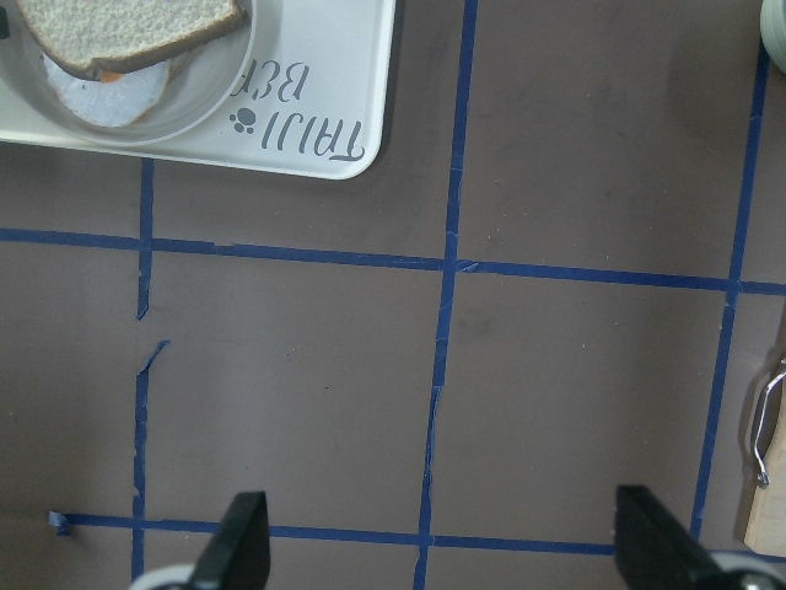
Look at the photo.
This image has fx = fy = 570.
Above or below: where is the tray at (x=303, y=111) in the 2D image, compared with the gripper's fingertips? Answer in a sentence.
The tray at (x=303, y=111) appears above the gripper's fingertips in the 2D image.
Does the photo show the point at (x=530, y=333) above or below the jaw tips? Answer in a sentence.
In the photo, the point at (x=530, y=333) is above the jaw tips.
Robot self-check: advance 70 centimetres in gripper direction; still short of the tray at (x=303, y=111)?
No
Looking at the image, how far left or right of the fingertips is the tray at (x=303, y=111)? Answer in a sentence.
The left/right displacement of the tray at (x=303, y=111) relative to the tool tip is 3.3 inches to the left.
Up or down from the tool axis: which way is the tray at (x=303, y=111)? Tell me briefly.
You'd move up.
